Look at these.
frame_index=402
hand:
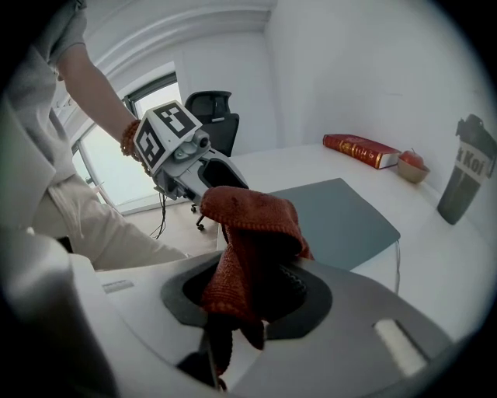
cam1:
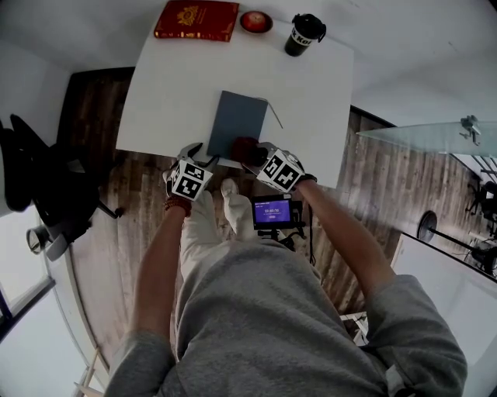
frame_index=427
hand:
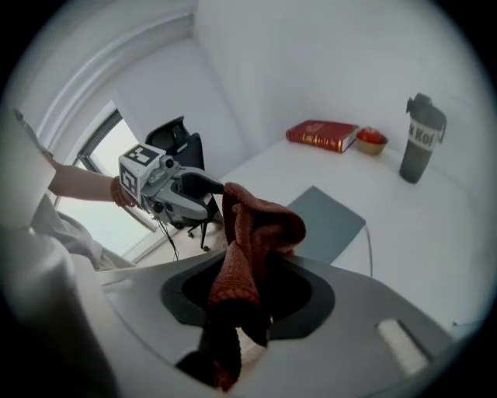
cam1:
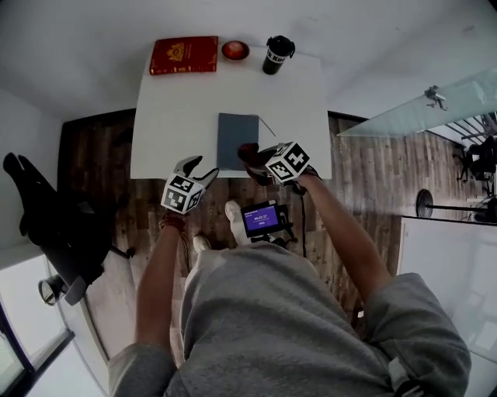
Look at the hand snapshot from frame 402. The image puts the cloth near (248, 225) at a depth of 3.1 inches.
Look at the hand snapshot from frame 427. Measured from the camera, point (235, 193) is 4.1 inches away.
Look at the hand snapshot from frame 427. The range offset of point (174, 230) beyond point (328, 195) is 52.9 inches.
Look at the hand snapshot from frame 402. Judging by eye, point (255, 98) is 42.4 inches from the camera.
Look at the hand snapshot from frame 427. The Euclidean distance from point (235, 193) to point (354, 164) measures 15.6 inches.
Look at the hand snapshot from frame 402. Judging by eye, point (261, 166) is 13.9 inches from the camera.
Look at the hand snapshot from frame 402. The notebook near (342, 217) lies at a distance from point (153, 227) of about 77.9 inches.
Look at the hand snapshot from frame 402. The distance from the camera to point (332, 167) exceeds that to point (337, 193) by 4.0 inches.
